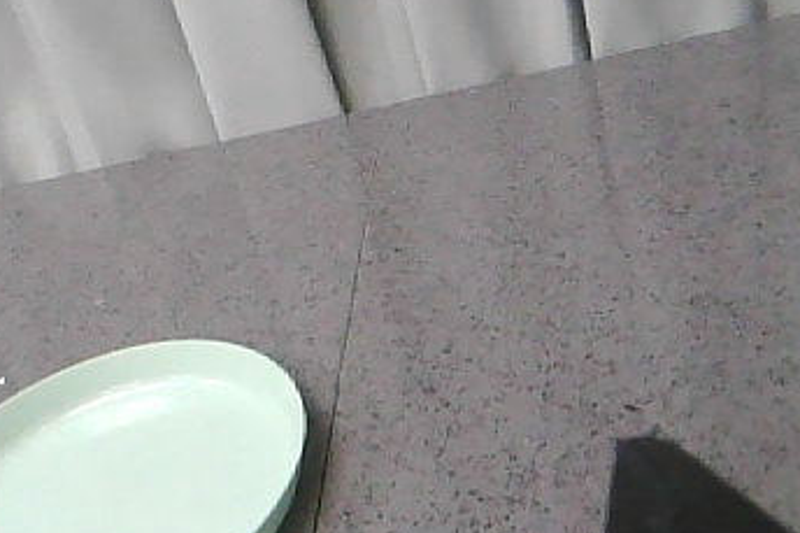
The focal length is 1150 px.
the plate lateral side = Left
